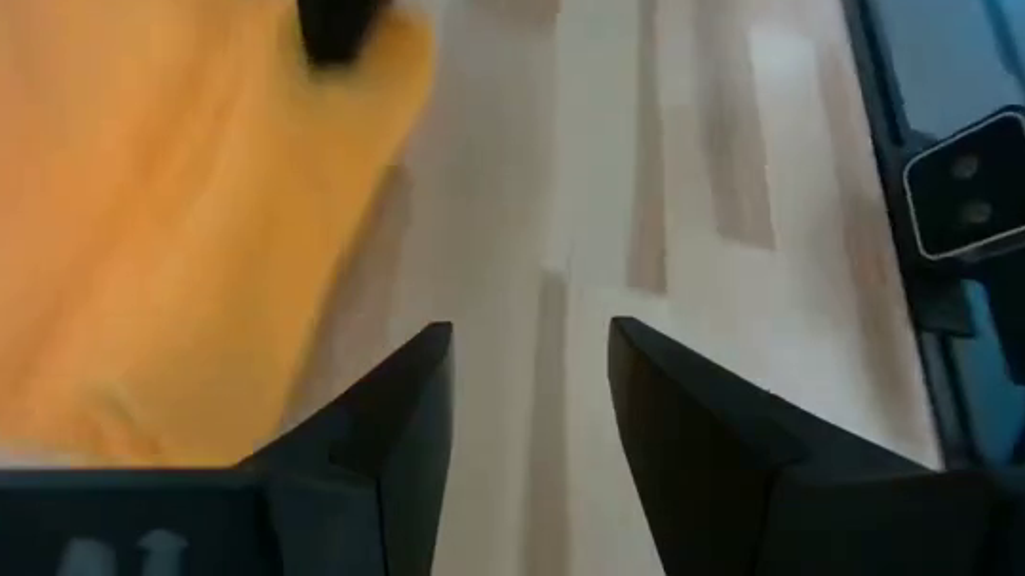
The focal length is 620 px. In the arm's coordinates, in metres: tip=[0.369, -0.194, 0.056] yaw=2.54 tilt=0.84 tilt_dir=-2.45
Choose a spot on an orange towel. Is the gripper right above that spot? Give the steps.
Orange towel: at (105, 215)
Going straight down, the gripper lands at: (437, 414)
Offset right in the image ~ -0.092 m
Offset up in the image ~ 0.047 m
Image right, in the arm's axes = (cos(yaw), sin(yaw)) = (cos(2.54), sin(2.54)) = (-0.824, 0.566)
Image up, in the arm's axes = (-sin(yaw), cos(yaw)) = (-0.566, -0.824)
Move = offset right * image right + offset up * image up = -0.092 * (-0.824, 0.566) + 0.047 * (-0.566, -0.824) = (0.049, -0.091) m
New position = tip + move = (0.369, -0.194) + (0.049, -0.091) = (0.418, -0.285) m
Length of the move = sqrt(0.049**2 + (-0.091)**2) = 0.103 m
Lined up (within 0.02 m)? 0.103 >= 0.02, so no
